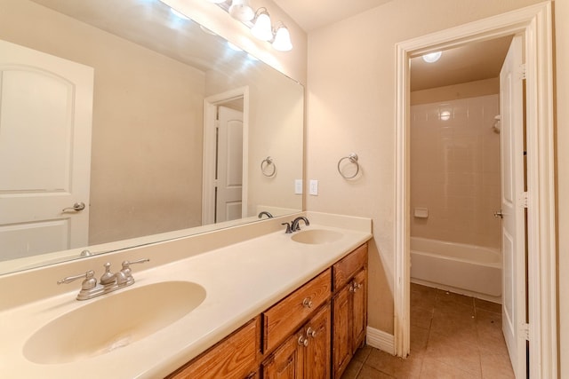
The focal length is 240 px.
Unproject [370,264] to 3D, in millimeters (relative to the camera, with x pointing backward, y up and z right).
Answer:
(-1696, -534, 606)

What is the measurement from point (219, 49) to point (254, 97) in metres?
0.39

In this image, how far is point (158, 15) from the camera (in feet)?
3.72

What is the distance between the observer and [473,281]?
2.35 m

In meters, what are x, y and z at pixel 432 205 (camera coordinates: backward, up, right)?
(-3.13, -0.21, 1.93)

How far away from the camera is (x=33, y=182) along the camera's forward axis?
84 cm

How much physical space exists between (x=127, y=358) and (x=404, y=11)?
2.15 metres

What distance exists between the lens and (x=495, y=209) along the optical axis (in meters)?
2.74

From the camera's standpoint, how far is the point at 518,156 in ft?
4.49

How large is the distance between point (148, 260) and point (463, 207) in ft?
11.0

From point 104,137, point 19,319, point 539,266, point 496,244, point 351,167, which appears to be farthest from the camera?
point 496,244

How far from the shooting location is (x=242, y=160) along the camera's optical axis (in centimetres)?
166

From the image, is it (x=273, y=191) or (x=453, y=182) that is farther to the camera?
(x=453, y=182)

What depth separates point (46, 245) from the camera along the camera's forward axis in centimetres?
85

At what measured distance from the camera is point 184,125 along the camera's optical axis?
1.27m

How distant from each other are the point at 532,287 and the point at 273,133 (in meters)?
1.77

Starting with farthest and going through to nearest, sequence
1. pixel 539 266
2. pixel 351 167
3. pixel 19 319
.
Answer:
pixel 351 167 > pixel 539 266 > pixel 19 319

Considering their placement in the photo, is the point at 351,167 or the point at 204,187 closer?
the point at 204,187

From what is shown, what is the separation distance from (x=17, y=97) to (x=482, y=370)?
2627mm

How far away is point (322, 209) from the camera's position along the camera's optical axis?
6.33ft

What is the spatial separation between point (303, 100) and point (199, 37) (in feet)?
3.06

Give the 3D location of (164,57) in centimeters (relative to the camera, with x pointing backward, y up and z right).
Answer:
(-119, 66, -59)

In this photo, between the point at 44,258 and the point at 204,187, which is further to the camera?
the point at 204,187
